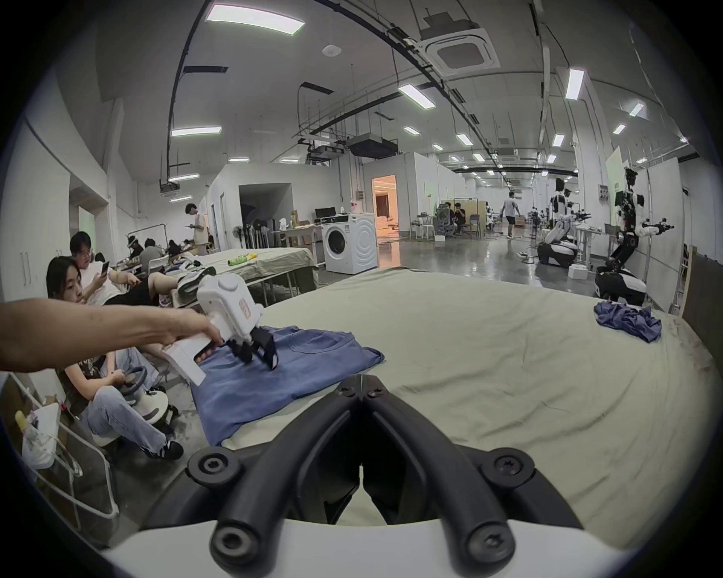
the point at x=378, y=164 range from camera: 7.06 meters
the point at x=297, y=190 range from camera: 6.67 meters
the point at x=304, y=363 range from camera: 0.44 meters
